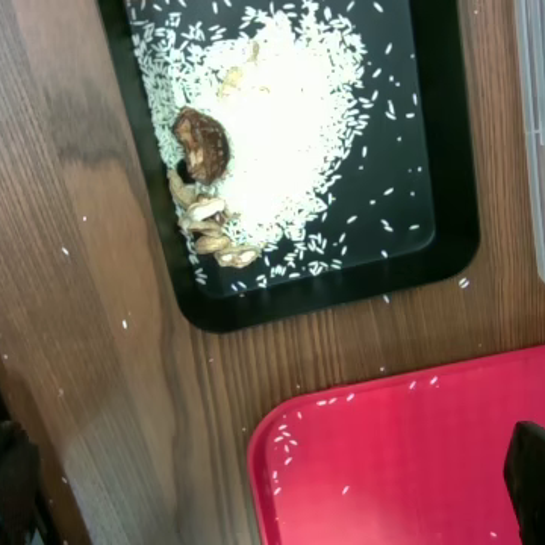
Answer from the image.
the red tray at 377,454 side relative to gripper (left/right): right
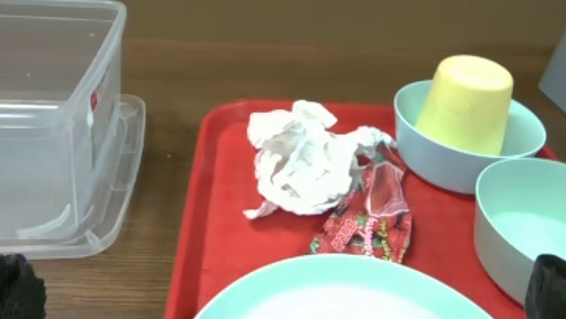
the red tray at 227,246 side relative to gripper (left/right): left
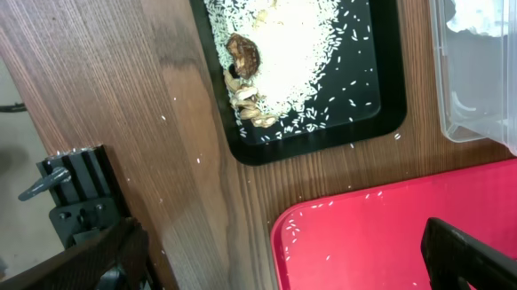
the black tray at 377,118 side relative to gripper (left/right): right
